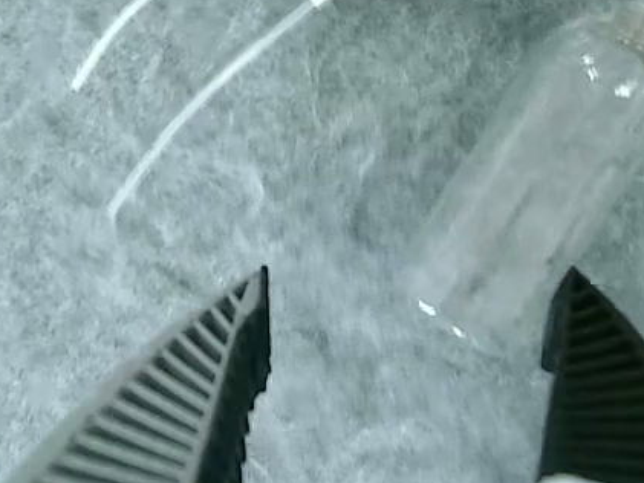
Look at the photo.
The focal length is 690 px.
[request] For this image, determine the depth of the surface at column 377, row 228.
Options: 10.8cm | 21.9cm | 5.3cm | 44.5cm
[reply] 21.9cm
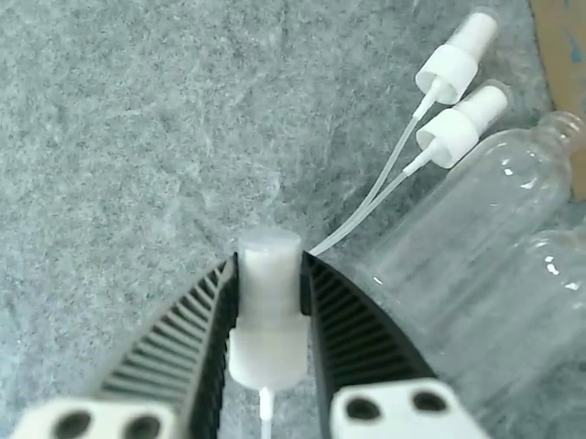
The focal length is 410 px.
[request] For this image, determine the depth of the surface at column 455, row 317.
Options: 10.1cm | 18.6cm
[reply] 18.6cm
